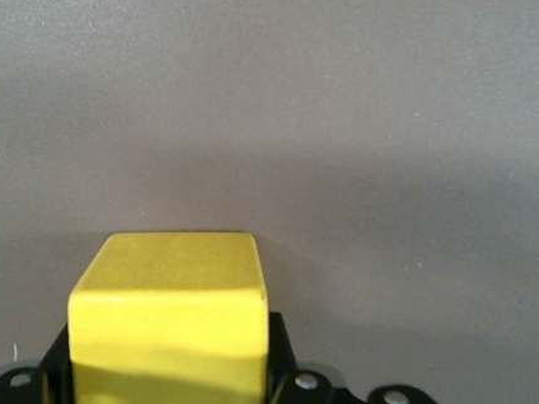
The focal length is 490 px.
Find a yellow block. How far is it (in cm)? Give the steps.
Pixel: (168, 310)
Edges: (70, 348), (267, 348)
Span in pixels = 267 - 70 = 197 px
Physical span ≈ 4.9 cm
Distance from the camera = focal length × physical span / span in pixels = 490 × 4.9 / 197 = 12.2 cm
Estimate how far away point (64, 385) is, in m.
0.126
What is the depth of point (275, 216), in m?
0.163
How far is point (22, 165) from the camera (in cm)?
16.4
